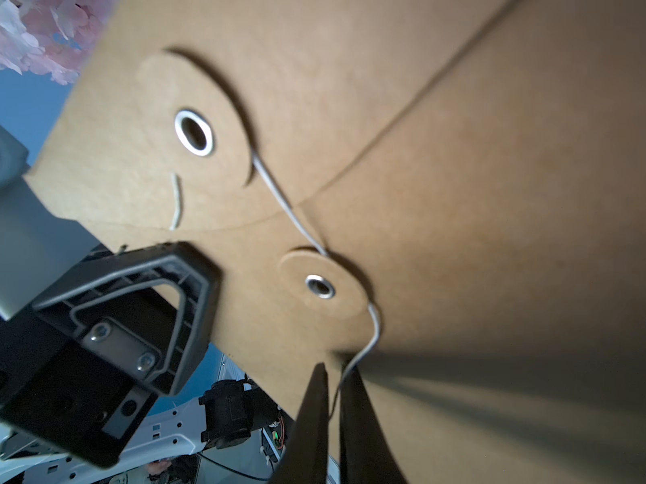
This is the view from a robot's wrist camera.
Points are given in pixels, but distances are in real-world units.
Distance (the spot at (152, 225), the spot at (128, 61)): 41 millimetres
measured distance the spot at (401, 331) to the spot at (319, 313): 22 millimetres
distance from camera to the spot at (128, 61): 49 millimetres
the spot at (319, 313) vs the spot at (437, 99) closest: The spot at (437, 99)
